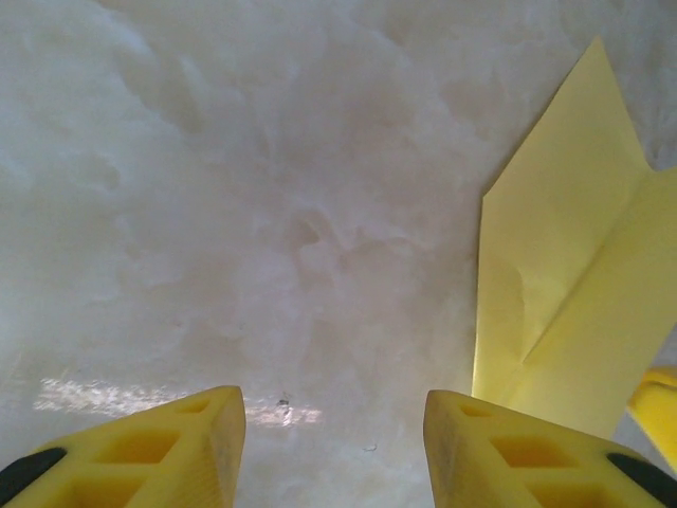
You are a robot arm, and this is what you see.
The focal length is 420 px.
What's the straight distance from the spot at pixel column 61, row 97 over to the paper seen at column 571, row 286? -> Measured point to point, the spot at pixel column 61, row 97 and the paper seen at column 571, row 286 are 253mm apart.
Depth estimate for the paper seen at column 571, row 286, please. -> The paper seen at column 571, row 286 has a depth from the camera of 238mm.
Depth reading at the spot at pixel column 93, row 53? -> The estimated depth of the spot at pixel column 93, row 53 from the camera is 113mm.
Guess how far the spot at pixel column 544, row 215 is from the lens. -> The range from the camera to the spot at pixel column 544, row 215 is 212mm.
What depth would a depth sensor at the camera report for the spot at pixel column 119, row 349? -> The z-distance from the camera to the spot at pixel column 119, row 349 is 134mm.
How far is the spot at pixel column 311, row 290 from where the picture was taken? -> The spot at pixel column 311, row 290 sits 161mm from the camera.
